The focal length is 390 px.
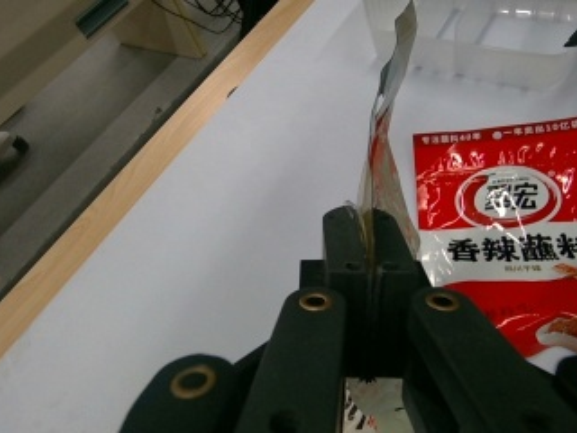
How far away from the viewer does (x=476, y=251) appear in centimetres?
31.5

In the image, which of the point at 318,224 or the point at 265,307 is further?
the point at 318,224

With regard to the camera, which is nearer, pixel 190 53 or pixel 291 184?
pixel 291 184

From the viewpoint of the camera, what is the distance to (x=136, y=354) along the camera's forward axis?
14.31 inches

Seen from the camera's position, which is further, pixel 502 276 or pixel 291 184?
pixel 291 184

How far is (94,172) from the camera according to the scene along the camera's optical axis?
1509 millimetres

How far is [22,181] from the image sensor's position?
159.4cm

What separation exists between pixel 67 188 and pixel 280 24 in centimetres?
120.2

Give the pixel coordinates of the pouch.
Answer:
(388, 127)

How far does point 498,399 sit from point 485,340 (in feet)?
0.04

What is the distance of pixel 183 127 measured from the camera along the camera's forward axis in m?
0.55

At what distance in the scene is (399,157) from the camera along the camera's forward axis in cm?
39.6

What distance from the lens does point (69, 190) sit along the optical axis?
1.49 meters

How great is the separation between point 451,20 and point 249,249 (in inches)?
15.45

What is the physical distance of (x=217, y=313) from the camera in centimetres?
36.3

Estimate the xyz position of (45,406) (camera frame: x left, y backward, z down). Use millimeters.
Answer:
(215, -362, 169)

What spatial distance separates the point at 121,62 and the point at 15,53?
0.71 m

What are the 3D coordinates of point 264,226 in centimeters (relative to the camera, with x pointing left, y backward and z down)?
(2.4, -39.9, 1.0)
